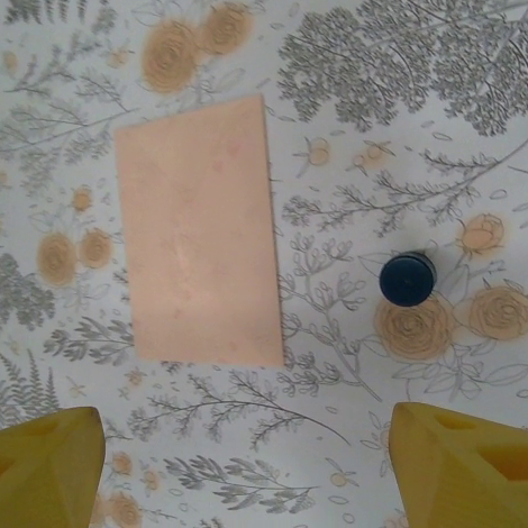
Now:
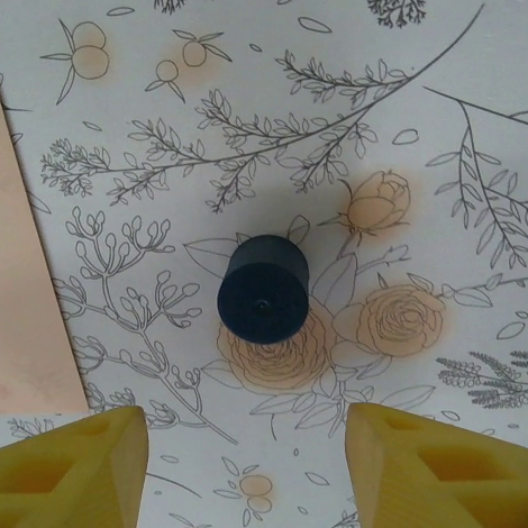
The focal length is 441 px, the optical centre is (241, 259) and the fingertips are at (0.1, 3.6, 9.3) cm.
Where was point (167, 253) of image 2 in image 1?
[348, 261]
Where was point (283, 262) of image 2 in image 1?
[422, 260]
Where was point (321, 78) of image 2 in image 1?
[445, 162]
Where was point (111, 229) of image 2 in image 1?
[316, 246]
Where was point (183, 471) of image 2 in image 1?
[340, 421]
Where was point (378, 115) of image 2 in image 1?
[480, 182]
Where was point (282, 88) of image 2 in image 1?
[423, 168]
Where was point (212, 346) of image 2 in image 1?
[370, 324]
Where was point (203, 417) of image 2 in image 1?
[359, 377]
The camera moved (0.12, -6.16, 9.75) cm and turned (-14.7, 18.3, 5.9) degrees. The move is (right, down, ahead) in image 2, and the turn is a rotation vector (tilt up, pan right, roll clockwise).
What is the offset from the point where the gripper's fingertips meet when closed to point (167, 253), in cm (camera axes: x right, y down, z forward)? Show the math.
Match in image 1: (348, 261)
Lens distortion: small
Corrected for the turn = (348, 261) rotated by (14.7, -18.3, -5.9) degrees = (199, 142)
Disparity in y = 142 - 253 = -111 px
Pixels from centre = 142 - 259 = -117 px
Depth = (focal length * move down - pixels from centre * move ahead) / disparity = (441 * (-6.16) - (-117) * 9.75) / (-111) = (-2716.56 - (-1140.75)) / (-111) = -1575.81 / (-111) = 14.2 cm
Right of the camera = (x - centre x) * depth / focal length = (167 - 241) * 14.2 / 441 = -2.4 cm
Down from the camera = (y - centre y) * depth / focal length = (253 - 259) * 14.2 / 441 = -0.2 cm
From the fingertips = (right, down, depth) - fingertips = (-2.4, -0.2, 14.2) - (0.1, 3.6, 9.3) = (-2.5, -3.8, 4.9) cm
Between the fingers? no
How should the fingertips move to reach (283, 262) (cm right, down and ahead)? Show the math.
Match in image 1: (422, 260)
Lens distortion: small
Corrected for the turn = (422, 260) rotated by (14.7, -18.3, -5.9) degrees = (268, 137)
Disparity in y = 137 - 262 = -125 px
Pixels from centre = 137 - 259 = -122 px
Depth = (focal length * move down - pixels from centre * move ahead) / disparity = (441 * (-6.16) - (-122) * 9.75) / (-125) = (-2716.56 - (-1189.5)) / (-125) = -1527.06 / (-125) = 12.2 cm
Right of the camera = (x - centre x) * depth / focal length = (283 - 241) * 12.2 / 441 = 1.2 cm
Down from the camera = (y - centre y) * depth / focal length = (262 - 259) * 12.2 / 441 = 0.1 cm
From the fingertips = (right, down, depth) - fingertips = (1.2, 0.1, 12.2) - (0.1, 3.6, 9.3) = (1.1, -3.5, 2.9) cm
Between the fingers? no
